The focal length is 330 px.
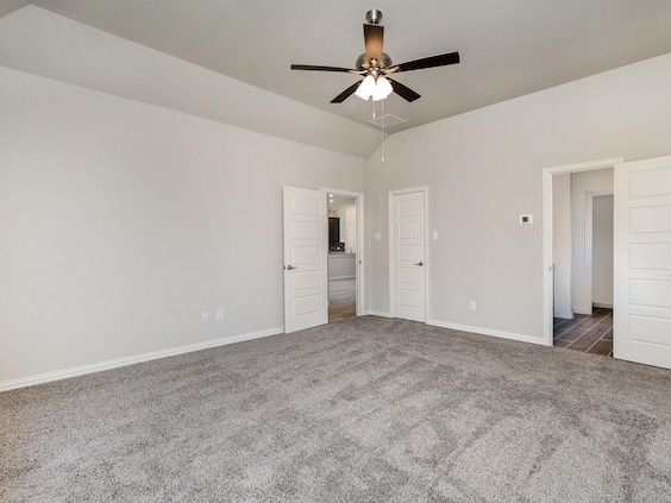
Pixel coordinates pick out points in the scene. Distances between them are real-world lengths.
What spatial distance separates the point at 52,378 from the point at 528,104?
6.07 meters

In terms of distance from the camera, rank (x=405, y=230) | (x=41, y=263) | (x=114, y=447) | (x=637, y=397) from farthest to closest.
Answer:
(x=405, y=230) > (x=41, y=263) > (x=637, y=397) > (x=114, y=447)

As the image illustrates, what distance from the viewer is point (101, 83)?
344 cm

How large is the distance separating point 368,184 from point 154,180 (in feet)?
11.6

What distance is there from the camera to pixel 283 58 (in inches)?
131

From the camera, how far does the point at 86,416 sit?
8.63ft

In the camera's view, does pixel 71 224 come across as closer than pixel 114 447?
No

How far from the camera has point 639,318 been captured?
333 centimetres

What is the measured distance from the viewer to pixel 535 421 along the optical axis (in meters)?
2.31

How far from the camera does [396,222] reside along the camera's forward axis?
5.72 m

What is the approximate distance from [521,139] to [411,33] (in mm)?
2262

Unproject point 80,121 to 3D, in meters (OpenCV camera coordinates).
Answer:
(-2.53, -1.29, 3.46)

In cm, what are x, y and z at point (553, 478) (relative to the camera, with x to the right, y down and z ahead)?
(120, 124, 175)

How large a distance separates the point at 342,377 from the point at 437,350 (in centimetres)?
138

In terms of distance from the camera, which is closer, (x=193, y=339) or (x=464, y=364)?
(x=464, y=364)

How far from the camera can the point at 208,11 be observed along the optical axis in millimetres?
2652

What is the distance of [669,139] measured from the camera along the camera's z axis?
10.5 ft

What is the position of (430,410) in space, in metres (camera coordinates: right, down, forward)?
(0.73, 1.22, 2.51)

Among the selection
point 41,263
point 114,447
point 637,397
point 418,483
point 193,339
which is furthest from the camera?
point 193,339

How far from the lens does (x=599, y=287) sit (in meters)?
6.23

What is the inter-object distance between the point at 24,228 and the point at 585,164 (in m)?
5.83

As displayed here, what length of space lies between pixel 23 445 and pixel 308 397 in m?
1.89
